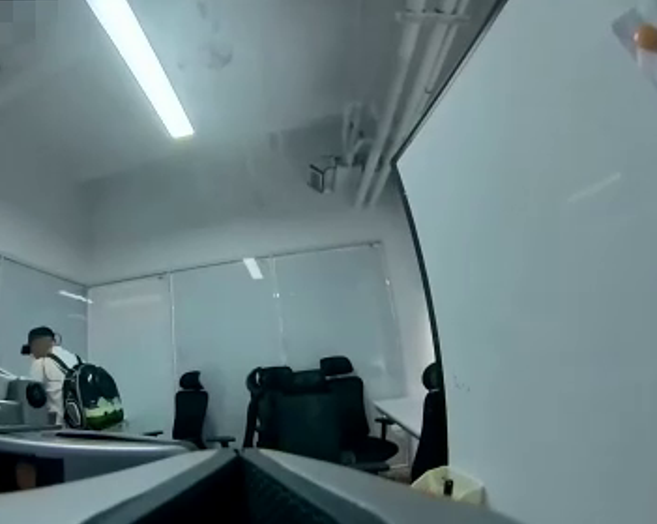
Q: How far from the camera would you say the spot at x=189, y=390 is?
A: Its depth is about 2.24 meters.
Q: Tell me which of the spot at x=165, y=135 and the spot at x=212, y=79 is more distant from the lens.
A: The spot at x=165, y=135 is farther.
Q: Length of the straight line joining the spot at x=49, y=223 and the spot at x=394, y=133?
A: Best guess: 3.42 meters.
